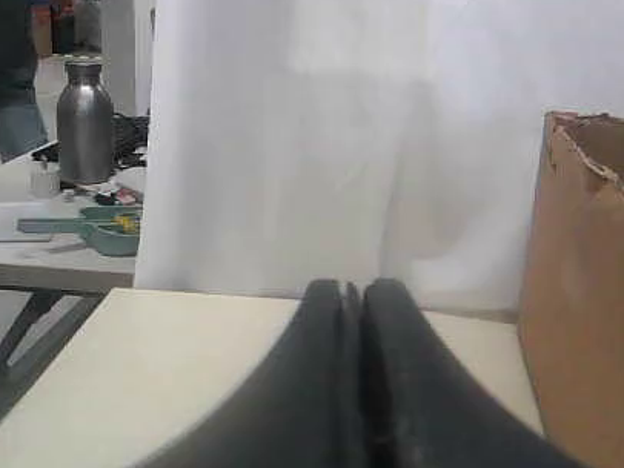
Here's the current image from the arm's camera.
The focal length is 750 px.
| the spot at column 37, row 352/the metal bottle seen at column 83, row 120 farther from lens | The spot at column 37, row 352. |
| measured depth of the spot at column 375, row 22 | 62 cm. |
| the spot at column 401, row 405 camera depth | 8 cm. |
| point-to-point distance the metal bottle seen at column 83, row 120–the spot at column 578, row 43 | 69 cm. |
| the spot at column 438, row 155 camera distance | 66 cm. |
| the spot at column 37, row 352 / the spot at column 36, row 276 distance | 92 cm. |
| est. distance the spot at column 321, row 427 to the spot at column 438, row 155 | 60 cm. |
